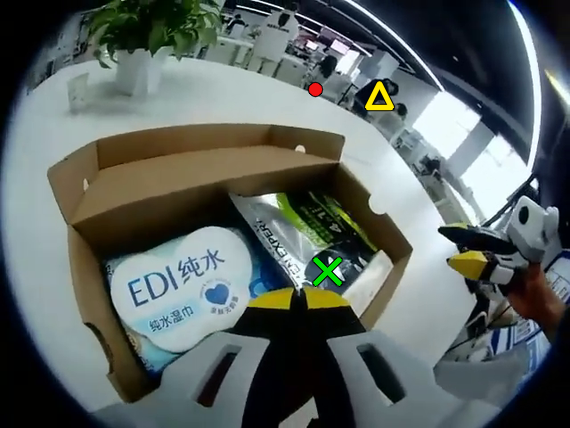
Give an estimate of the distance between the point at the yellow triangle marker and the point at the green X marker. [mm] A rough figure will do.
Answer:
3162mm
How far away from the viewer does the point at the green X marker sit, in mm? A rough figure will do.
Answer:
152mm
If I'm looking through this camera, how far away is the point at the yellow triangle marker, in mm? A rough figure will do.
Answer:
2382mm
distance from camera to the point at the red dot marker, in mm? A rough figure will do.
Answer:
2436mm
